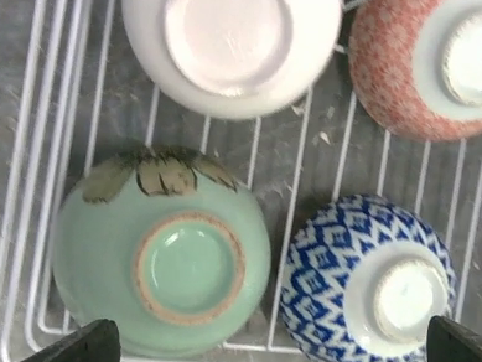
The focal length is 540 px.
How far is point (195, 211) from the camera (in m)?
0.249
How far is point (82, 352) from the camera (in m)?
0.121
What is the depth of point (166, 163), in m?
0.268
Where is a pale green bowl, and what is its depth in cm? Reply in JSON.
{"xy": [161, 236], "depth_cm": 23.7}
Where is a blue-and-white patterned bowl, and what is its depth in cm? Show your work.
Position in the image: (368, 277)
Endpoints: (286, 271), (453, 298)
Apparent span = sqrt((453 - 286)^2 + (298 - 271)^2) = 169 px
True span ≈ 10.1 cm
Distance from the camera = focal length * true span / apparent span = 540 * 10.1 / 169 = 32.3 cm
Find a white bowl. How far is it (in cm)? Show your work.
Position in the image: (231, 25)
Endpoints: (130, 41), (335, 41)
Apparent span = 335 - 130 = 205 px
True span ≈ 9.3 cm
Distance from the camera = focal length * true span / apparent span = 540 * 9.3 / 205 = 24.5 cm
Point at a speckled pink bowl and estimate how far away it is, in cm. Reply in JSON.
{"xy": [449, 35], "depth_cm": 27.1}
